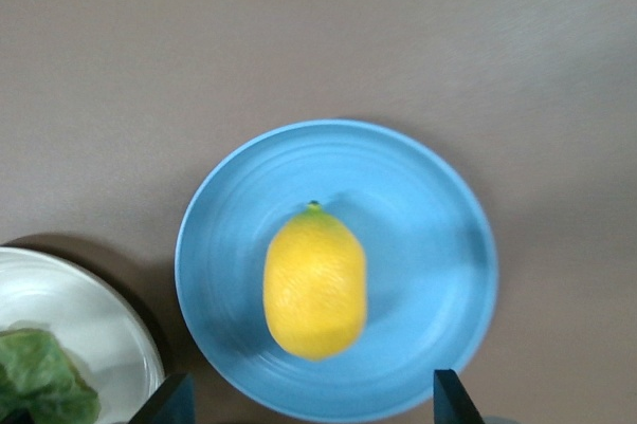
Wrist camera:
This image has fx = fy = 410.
To line up with the gripper, the lettuce must be moved to the right in this image.
The side of the image the lettuce must move toward to reach the lemon is the right.
To sit at the horizontal centre of the frame, the blue plate at pixel (417, 220) should move left.
The vertical direction in the picture that takes the lettuce to the blue plate at pixel (417, 220) is up.
The way the lettuce must go, vertically in the frame, to land at the lemon is up.
